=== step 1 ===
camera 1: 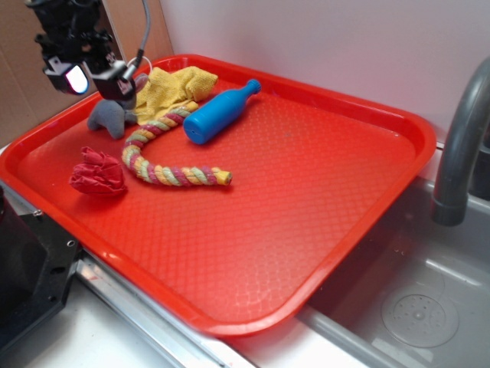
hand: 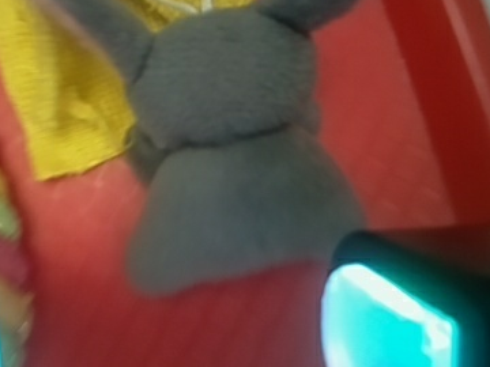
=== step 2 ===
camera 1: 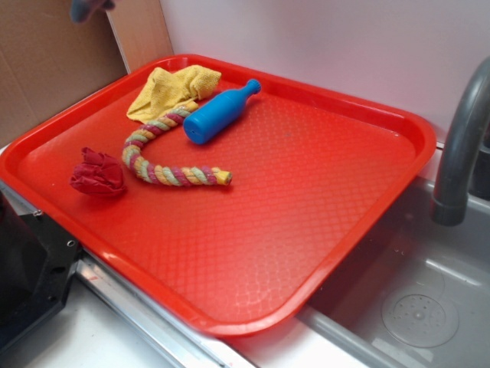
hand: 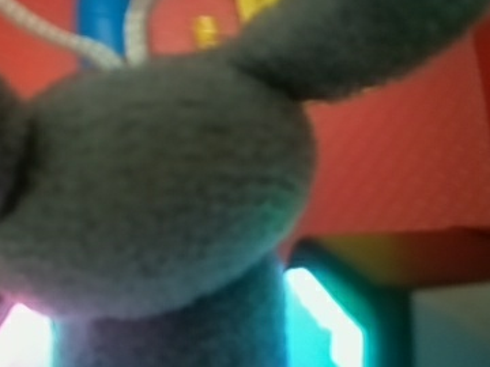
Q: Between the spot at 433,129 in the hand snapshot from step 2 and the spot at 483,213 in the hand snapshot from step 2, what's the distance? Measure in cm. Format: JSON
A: {"estimate_cm": 5.5}
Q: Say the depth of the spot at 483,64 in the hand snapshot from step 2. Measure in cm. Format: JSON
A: {"estimate_cm": 25.7}
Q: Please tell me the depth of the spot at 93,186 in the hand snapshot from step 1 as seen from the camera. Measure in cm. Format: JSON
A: {"estimate_cm": 13.6}
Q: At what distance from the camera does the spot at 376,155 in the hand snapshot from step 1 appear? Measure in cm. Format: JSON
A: {"estimate_cm": 15.3}
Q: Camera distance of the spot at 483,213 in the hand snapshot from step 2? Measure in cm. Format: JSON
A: {"estimate_cm": 27.0}
